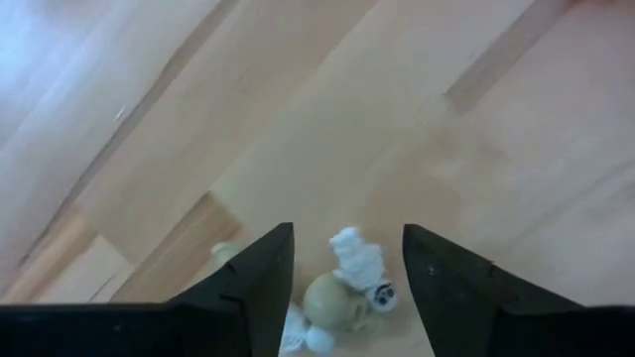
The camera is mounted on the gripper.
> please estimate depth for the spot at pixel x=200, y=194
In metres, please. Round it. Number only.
0.14
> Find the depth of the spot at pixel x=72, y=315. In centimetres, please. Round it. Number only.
3
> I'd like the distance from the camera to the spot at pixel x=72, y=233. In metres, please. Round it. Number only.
0.15
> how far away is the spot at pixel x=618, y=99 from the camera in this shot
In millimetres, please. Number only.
118
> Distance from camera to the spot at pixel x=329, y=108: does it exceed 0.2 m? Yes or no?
no
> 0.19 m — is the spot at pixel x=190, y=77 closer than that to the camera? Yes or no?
yes
